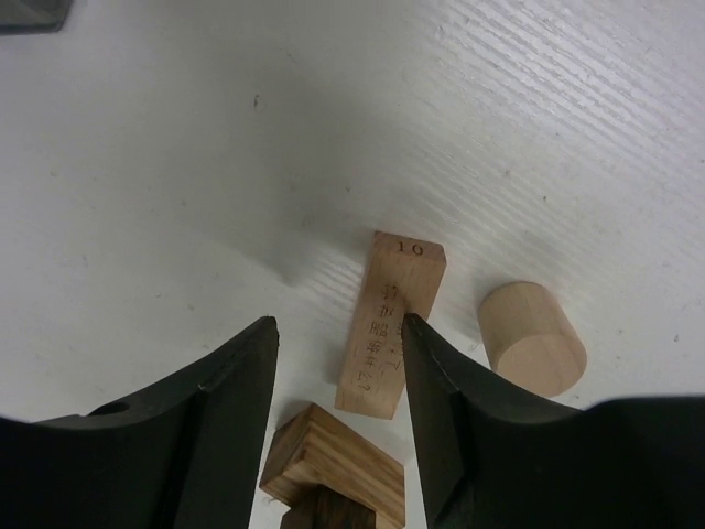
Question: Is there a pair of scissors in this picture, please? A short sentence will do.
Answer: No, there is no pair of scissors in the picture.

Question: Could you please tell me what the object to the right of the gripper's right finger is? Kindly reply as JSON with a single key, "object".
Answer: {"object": "light wooden cylinder"}

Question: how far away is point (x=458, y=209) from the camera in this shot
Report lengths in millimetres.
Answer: Approx. 145 mm.

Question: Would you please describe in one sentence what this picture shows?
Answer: The picture shows two dark gripper fingers over a pale surface with several wooden pieces on it, including a rectangular block with writing and the number 10, a light cylinder and a brown striped piece, plus part of a grey object in the top left corner.

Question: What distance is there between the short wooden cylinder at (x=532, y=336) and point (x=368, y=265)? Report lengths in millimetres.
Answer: Approx. 57 mm.

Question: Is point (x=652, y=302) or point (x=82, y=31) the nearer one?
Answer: Point (x=82, y=31).

